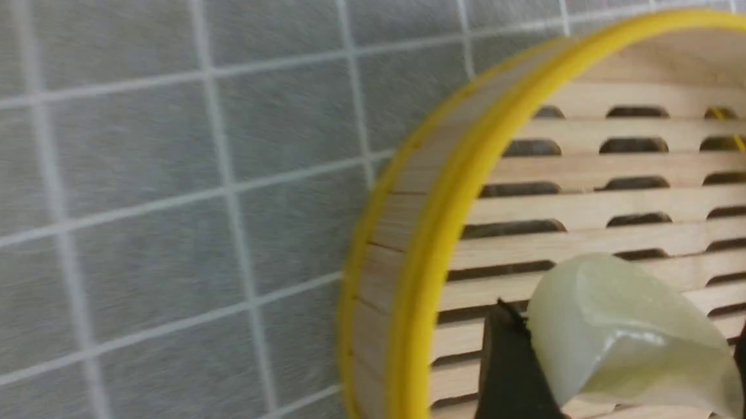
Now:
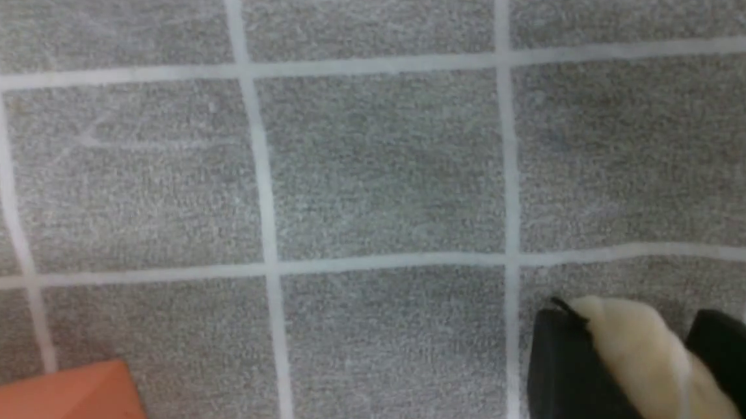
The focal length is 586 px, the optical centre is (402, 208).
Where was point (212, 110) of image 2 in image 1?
out of view
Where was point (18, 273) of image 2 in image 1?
out of view
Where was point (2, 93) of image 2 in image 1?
out of view
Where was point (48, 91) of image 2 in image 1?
out of view
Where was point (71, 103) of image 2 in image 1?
out of view
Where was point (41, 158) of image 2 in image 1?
out of view
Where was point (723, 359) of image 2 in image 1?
on the gripper
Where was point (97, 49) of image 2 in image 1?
out of view
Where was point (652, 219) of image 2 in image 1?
out of view
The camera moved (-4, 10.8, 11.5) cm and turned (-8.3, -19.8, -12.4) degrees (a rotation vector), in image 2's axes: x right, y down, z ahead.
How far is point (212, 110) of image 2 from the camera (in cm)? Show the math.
Same point in image 1: out of view, so can't triangulate
Estimated depth ≈ 11.0 cm
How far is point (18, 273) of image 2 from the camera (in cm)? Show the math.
Same point in image 1: out of view, so can't triangulate
Estimated depth ≈ 11.6 cm
